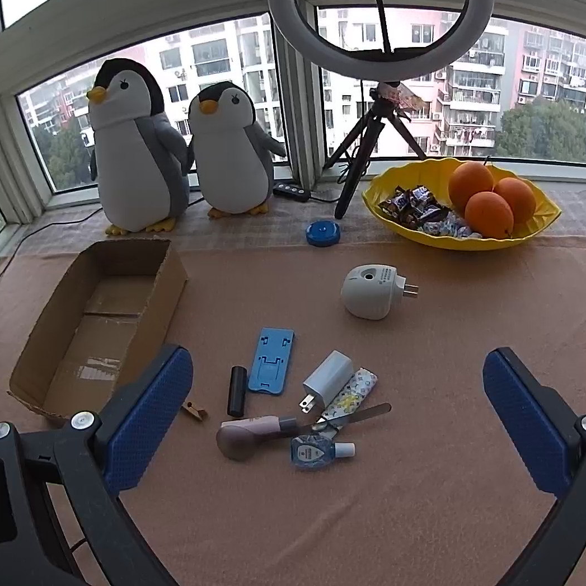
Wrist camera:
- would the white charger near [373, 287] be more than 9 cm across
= nope
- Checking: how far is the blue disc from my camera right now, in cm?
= 48
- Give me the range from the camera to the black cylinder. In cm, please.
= 32
